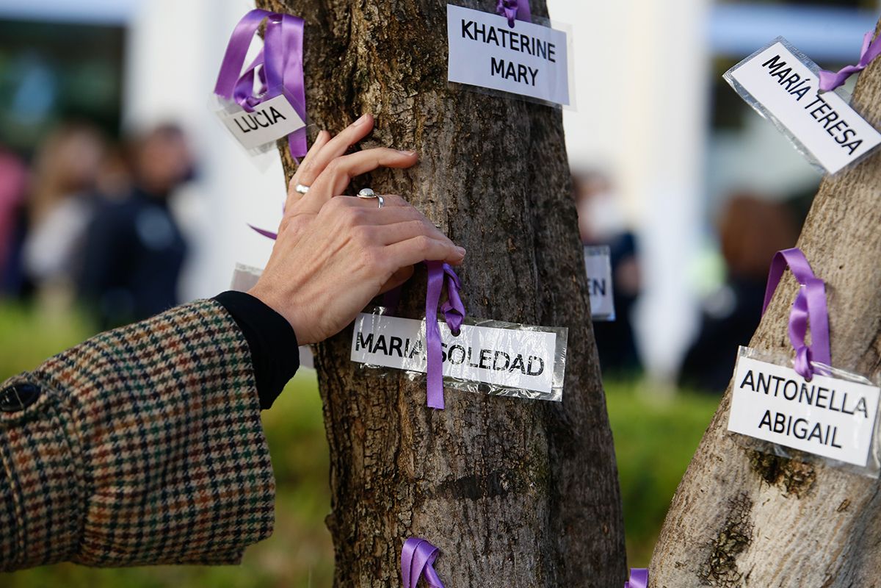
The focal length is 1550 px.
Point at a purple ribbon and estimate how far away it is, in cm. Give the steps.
Position in the image: (267, 67)
Edges: (255, 10), (294, 157)
Apparent span = √((294 - 255)² + (157 - 10)²) = 152 px
Physical span ≈ 12.2 cm
Depth = focal length · physical span / apparent span = 1550 · 12.2 / 152 = 124.4 cm
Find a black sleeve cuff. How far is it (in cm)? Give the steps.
Position in the image: (264, 343)
Edges: (242, 292), (283, 388)
Apparent span = √((283 - 242)² + (388 - 292)²) = 104 px
Physical span ≈ 7.8 cm
Depth = focal length · physical span / apparent span = 1550 · 7.8 / 104 = 116.2 cm
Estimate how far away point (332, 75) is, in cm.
123.0
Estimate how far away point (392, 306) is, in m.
1.204
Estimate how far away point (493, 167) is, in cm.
120.9
